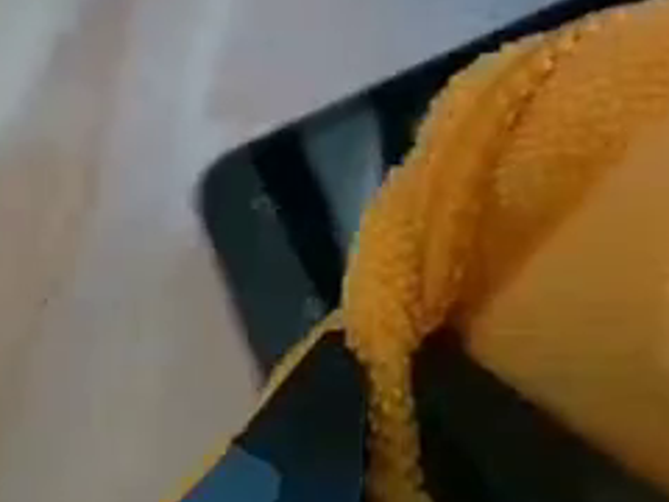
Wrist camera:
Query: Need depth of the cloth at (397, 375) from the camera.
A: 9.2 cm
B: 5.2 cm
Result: A: 9.2 cm
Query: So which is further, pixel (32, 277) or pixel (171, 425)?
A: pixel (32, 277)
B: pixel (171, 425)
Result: A: pixel (32, 277)
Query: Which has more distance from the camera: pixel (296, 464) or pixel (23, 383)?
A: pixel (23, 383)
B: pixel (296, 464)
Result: A: pixel (23, 383)
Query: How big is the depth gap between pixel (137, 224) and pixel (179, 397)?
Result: 2.3 cm.
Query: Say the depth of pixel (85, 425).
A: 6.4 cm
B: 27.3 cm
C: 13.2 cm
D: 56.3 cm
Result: C: 13.2 cm
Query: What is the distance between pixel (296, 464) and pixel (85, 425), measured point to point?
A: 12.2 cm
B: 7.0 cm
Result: B: 7.0 cm
